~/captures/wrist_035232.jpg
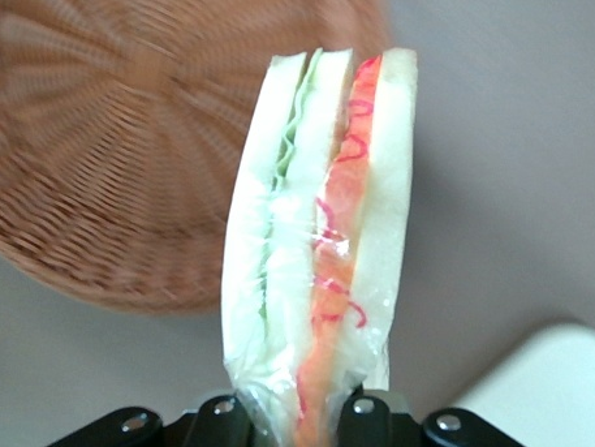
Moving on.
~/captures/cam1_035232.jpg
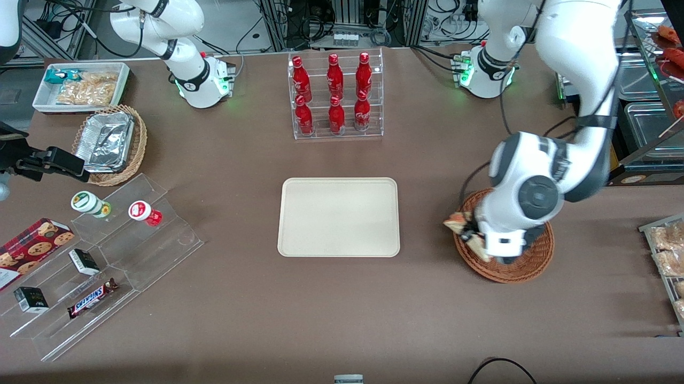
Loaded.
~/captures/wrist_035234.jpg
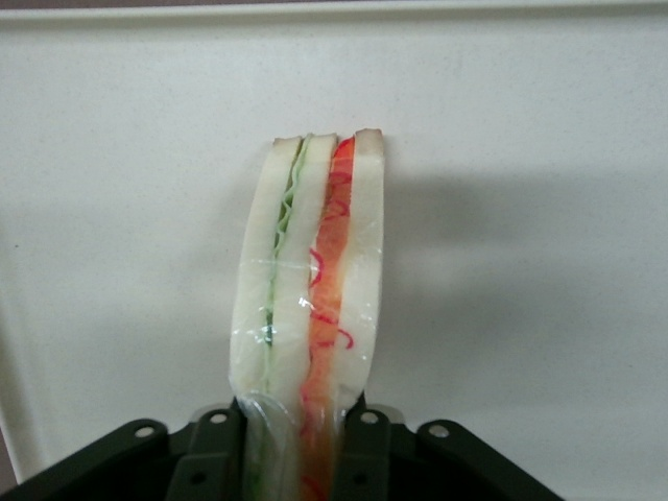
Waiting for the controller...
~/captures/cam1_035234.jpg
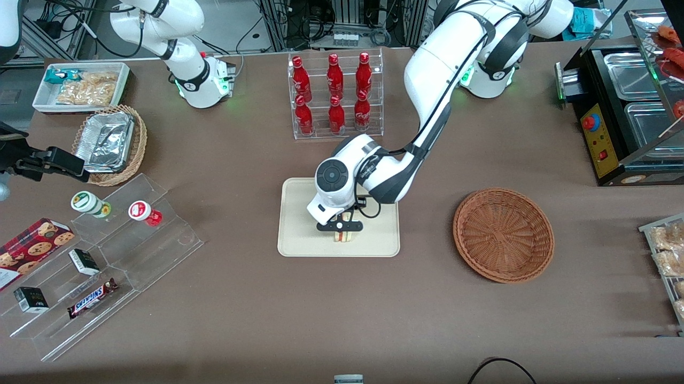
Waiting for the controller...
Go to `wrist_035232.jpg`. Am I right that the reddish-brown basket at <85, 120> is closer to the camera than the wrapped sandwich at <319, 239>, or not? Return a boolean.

False

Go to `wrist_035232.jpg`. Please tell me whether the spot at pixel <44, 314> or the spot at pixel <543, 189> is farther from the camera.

The spot at pixel <44, 314>.

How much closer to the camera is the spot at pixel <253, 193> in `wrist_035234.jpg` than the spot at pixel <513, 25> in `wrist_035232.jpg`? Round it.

10 cm.

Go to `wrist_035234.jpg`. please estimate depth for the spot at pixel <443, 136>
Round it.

Around 17 cm.

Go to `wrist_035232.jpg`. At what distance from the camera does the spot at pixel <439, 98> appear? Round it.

Around 30 cm.

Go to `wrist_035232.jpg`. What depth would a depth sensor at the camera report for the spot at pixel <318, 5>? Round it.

Around 29 cm.

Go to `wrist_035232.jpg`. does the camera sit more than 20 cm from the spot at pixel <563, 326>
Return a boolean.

True

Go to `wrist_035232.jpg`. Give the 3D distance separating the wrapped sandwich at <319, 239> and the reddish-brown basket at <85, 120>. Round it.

Around 27 cm.

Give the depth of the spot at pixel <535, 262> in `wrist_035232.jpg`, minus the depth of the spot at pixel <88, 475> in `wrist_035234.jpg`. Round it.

23 cm.

